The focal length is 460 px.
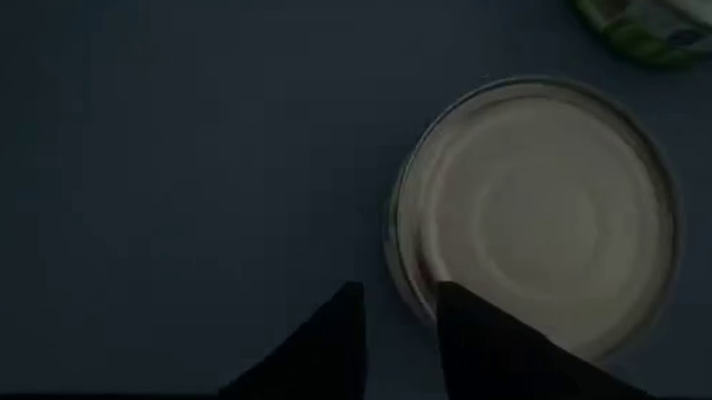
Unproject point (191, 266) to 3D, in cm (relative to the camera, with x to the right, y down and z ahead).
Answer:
(-5.2, 2.1, 14.5)

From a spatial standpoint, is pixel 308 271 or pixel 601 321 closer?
pixel 601 321

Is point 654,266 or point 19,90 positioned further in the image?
point 19,90

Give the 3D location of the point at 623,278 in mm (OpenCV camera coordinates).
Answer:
(74, 22, 125)

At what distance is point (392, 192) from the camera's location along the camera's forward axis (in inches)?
6.12

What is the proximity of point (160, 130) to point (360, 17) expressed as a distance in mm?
78

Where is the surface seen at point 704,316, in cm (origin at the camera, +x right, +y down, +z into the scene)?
(12.6, 4.2, 16.4)

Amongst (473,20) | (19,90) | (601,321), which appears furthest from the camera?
(473,20)

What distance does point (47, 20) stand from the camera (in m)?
0.151

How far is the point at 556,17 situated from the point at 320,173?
10.6 cm

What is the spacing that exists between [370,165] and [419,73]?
0.123 feet

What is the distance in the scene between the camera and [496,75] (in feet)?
0.549

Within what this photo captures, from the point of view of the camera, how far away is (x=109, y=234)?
5.65 inches

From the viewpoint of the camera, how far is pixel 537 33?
17.2cm

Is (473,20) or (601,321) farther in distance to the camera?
(473,20)

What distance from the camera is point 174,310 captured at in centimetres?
14.3

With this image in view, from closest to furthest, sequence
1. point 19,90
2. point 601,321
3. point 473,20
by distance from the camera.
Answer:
point 601,321 → point 19,90 → point 473,20

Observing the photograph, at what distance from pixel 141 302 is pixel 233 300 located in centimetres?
2.8

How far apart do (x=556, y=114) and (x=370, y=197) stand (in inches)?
2.43

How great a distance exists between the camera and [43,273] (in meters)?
0.140

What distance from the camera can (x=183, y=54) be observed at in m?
0.155

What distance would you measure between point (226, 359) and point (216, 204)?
0.049 m

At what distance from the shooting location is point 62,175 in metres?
0.145
